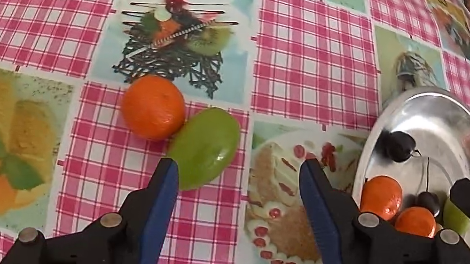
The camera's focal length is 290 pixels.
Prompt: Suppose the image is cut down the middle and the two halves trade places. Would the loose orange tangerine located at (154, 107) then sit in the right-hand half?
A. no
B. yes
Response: B

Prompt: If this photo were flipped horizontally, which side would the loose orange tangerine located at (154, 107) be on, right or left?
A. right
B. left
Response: A

